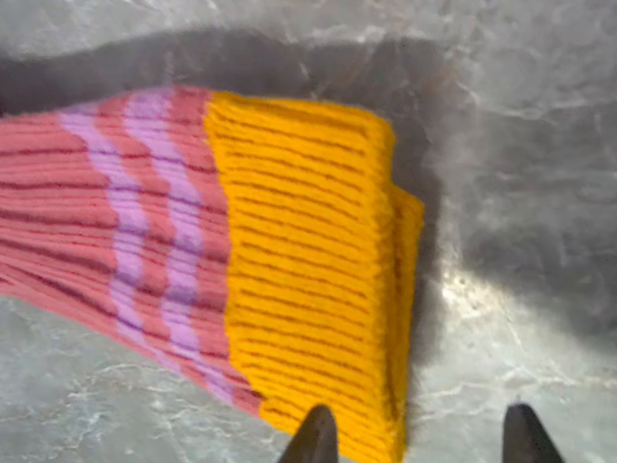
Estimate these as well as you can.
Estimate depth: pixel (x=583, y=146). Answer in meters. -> 0.094 meters
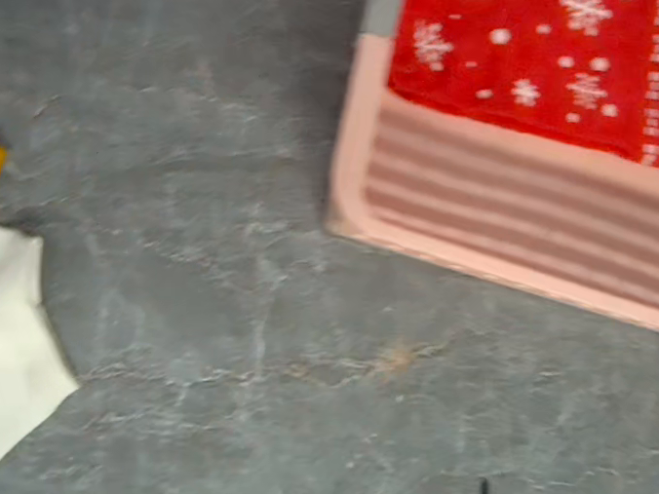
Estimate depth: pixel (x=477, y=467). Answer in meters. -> 0.315 meters
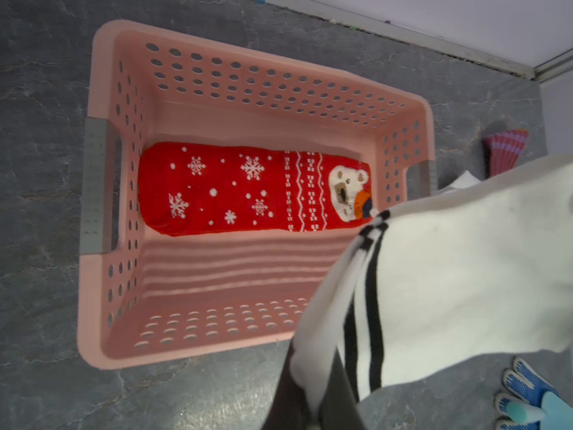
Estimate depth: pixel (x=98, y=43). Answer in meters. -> 0.166 meters
